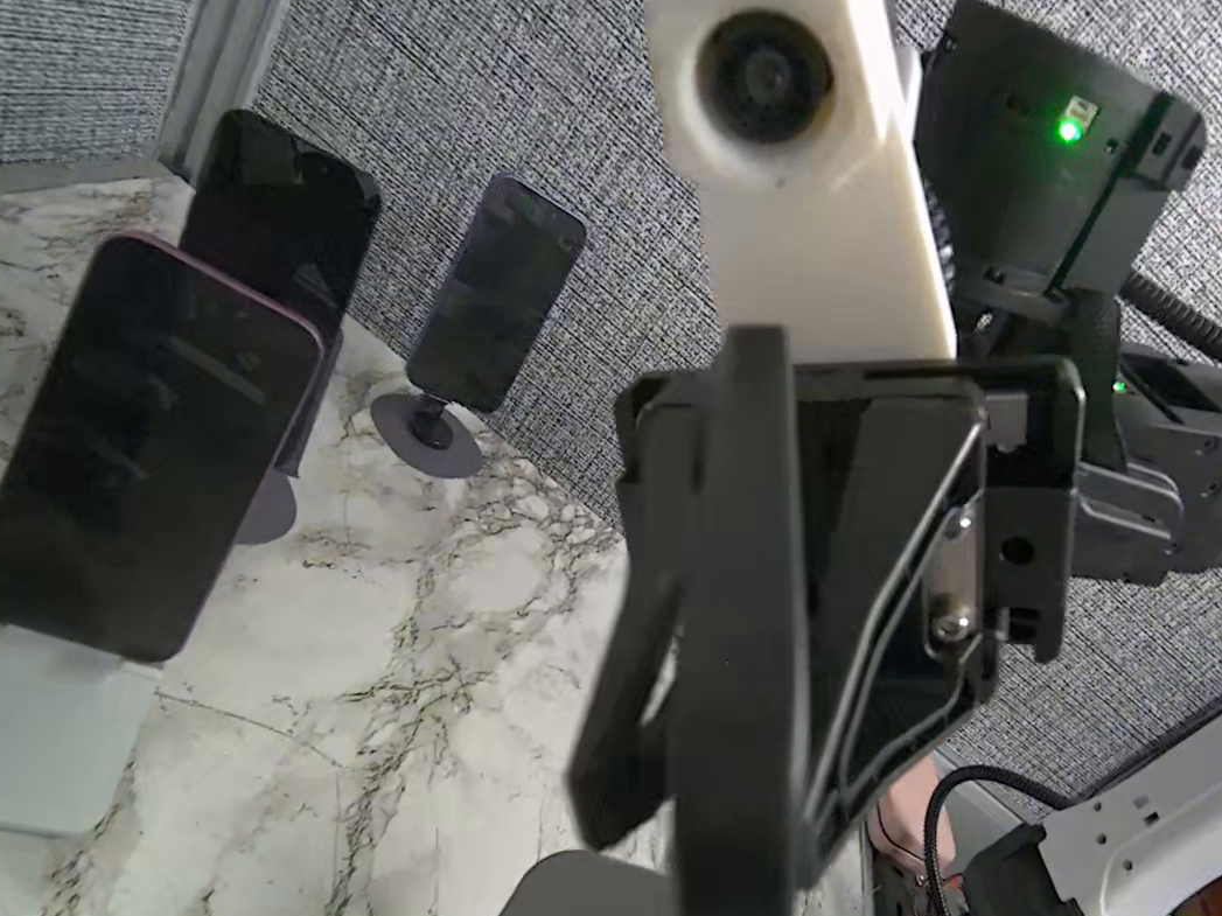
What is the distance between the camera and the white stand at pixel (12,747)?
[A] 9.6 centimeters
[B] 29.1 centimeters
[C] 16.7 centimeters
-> B
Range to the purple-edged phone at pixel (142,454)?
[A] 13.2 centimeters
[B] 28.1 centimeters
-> B
